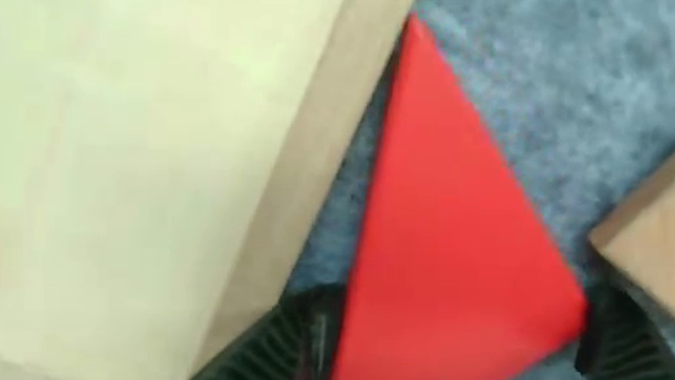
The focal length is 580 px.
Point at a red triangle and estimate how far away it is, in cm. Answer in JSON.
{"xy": [464, 295], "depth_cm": 10.6}
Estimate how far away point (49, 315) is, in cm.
11.8
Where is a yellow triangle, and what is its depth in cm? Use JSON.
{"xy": [669, 236], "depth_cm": 10.3}
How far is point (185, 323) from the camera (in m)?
0.120
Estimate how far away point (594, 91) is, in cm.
10.6
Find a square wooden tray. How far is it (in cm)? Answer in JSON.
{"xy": [191, 33], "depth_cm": 10.1}
